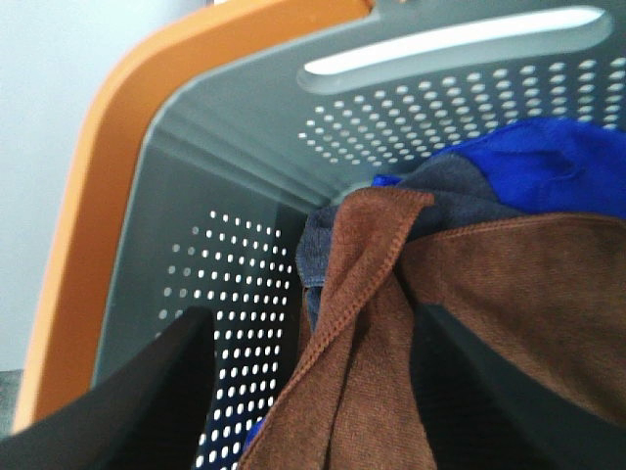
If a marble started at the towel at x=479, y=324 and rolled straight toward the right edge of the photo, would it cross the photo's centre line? no
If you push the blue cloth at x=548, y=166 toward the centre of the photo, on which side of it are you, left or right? right
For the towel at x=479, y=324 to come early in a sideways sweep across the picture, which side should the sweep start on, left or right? right
